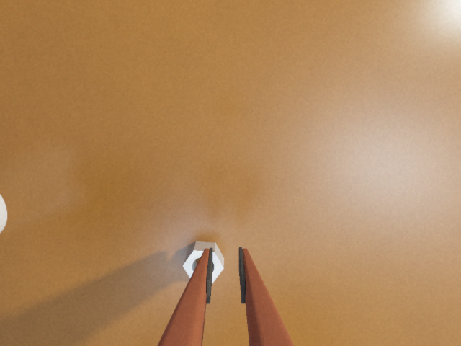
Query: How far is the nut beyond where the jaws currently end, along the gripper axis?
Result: 18 millimetres
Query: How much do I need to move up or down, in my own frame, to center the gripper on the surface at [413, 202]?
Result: 25 millimetres up
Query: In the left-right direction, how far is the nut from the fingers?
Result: 20 millimetres to the left
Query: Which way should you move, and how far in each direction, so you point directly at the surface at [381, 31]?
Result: 99 millimetres to the right and 140 millimetres up
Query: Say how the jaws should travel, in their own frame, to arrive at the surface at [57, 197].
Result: 123 millimetres to the left, 29 millimetres up and 34 millimetres forward
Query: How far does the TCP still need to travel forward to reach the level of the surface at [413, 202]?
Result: 29 millimetres
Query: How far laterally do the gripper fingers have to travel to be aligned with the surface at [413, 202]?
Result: 138 millimetres to the right
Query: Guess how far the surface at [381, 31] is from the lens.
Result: 168 millimetres
